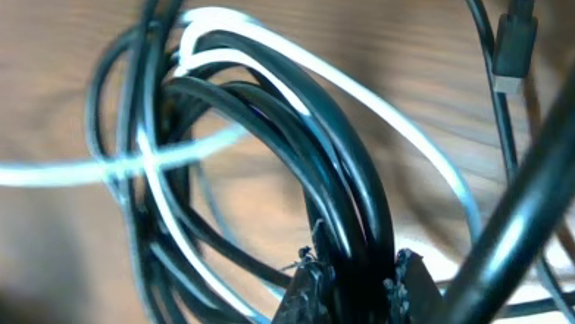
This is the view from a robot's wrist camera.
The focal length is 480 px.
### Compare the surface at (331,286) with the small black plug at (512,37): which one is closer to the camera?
surface at (331,286)

